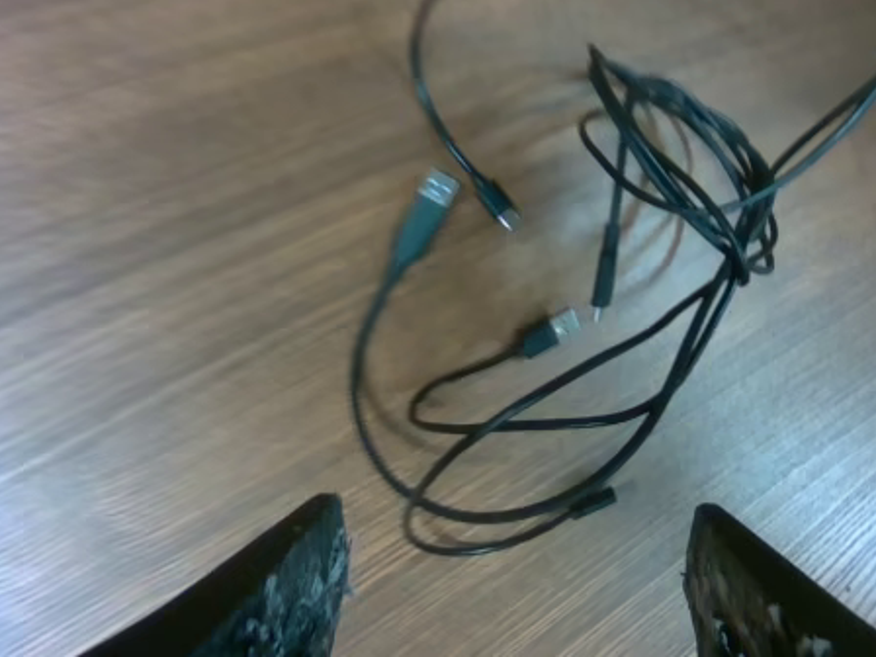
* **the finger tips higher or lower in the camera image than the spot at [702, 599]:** Higher
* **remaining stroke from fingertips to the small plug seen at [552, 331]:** 194 mm
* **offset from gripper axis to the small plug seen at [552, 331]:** Right by 13 mm and down by 70 mm
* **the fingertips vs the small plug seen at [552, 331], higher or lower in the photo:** Lower
